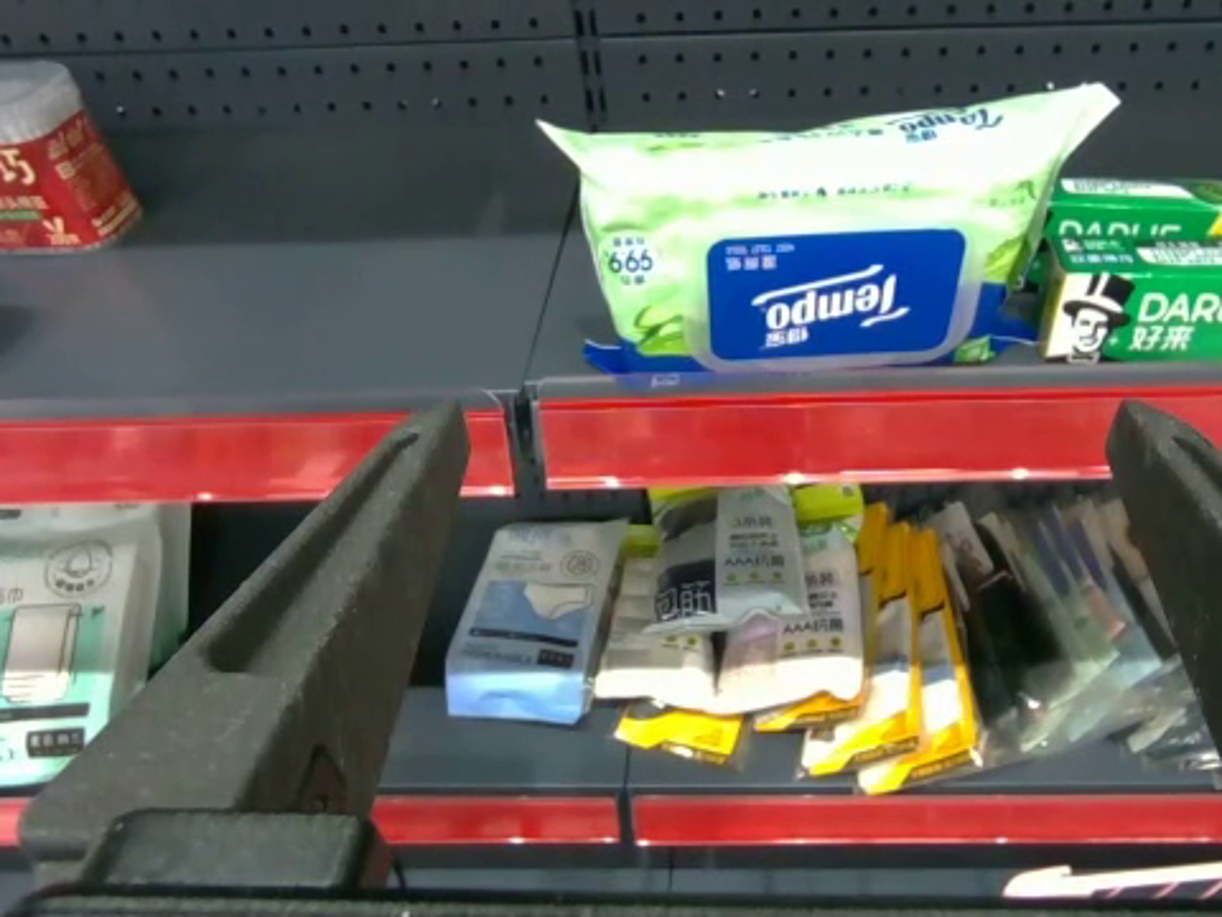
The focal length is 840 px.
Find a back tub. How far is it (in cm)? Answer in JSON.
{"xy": [11, 154], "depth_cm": 43.4}
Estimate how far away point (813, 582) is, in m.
0.721
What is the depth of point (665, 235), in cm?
29.3
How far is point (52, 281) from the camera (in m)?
0.456
